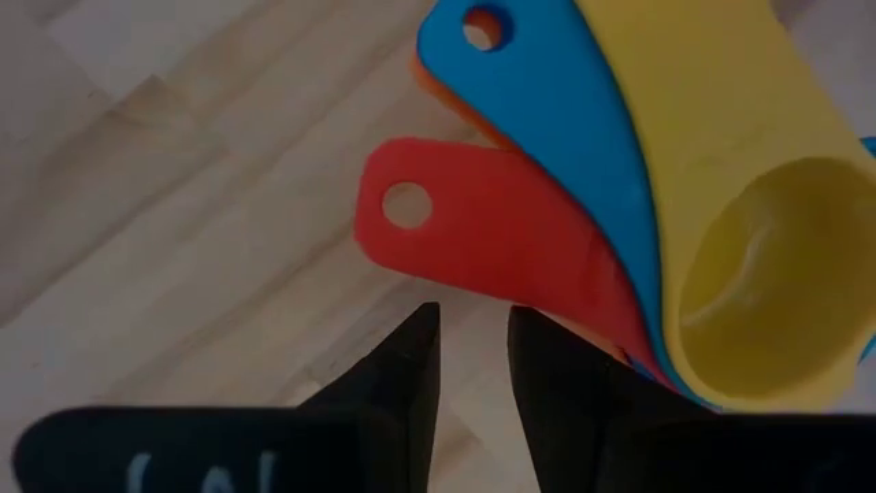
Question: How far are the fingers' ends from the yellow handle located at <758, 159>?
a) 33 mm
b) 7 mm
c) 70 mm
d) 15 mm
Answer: c

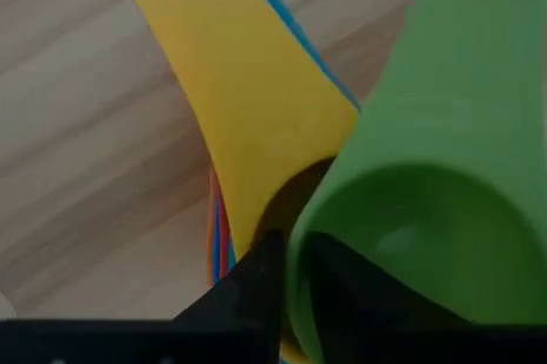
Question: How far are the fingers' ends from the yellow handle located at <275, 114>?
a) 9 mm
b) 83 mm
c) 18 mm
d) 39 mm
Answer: d

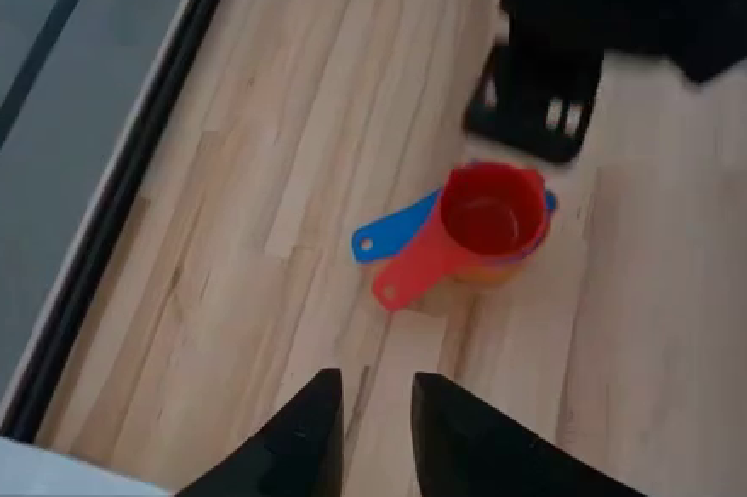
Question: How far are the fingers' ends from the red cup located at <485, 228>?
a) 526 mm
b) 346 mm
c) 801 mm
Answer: b

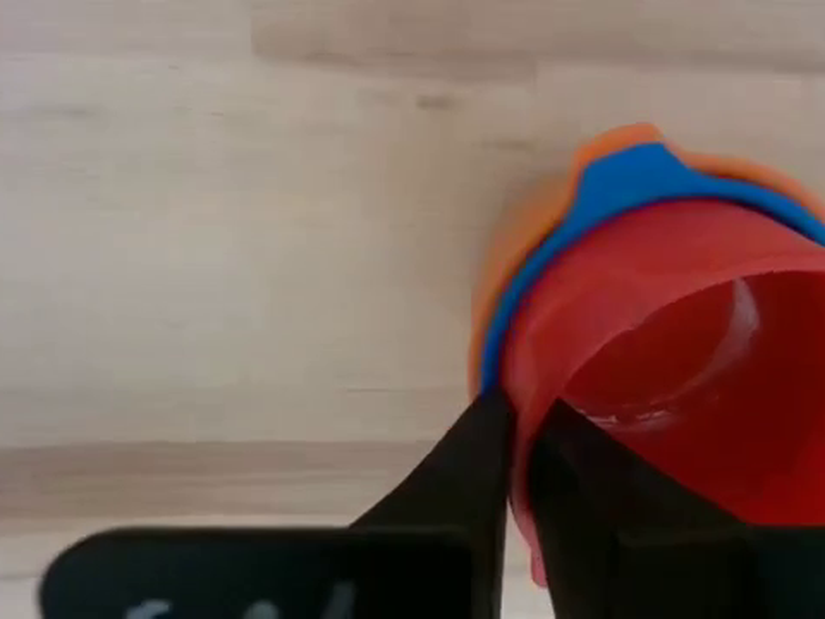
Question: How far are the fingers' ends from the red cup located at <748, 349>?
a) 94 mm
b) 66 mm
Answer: b

